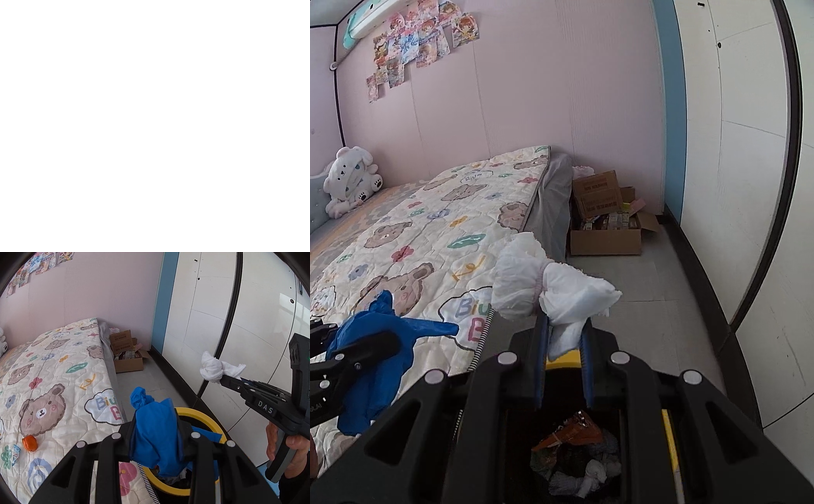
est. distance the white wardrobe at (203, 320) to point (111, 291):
113.8 centimeters.
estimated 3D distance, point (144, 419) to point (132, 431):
1.5 centimeters.
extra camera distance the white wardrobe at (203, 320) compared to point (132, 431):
64.9 centimeters.
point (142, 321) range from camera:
146.3 centimeters.
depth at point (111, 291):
104.5 centimeters.
